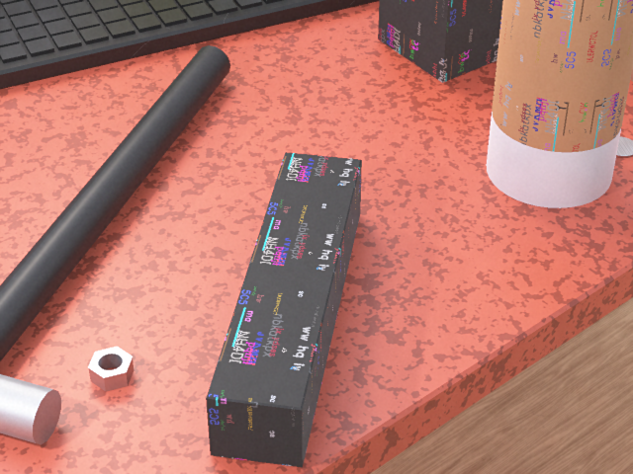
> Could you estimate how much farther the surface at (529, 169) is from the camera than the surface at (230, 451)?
14.2cm.
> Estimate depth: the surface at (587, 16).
Somewhere near 67.1cm.
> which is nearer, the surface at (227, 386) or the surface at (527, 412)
Going with the surface at (227, 386).
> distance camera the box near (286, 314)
Approximately 62.0cm.
